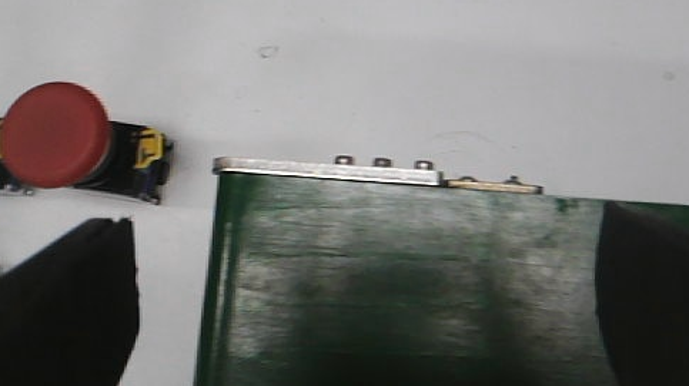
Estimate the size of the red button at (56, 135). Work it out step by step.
Real size ≈ 3.6 cm
Opposite edges: (2, 135), (110, 135)
Size in the image = 110 - 2 = 108 px
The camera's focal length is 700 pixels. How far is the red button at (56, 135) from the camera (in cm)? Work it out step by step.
Depth = focal length · real size / size in the image = 700 · 3.6 / 108 = 23.3 cm
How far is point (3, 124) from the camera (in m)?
0.24
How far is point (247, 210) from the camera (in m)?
0.24
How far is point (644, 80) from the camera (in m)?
0.31
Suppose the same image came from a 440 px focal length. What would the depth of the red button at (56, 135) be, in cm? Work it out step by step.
Depth = focal length · real size / size in the image = 440 · 3.6 / 108 = 14.7 cm
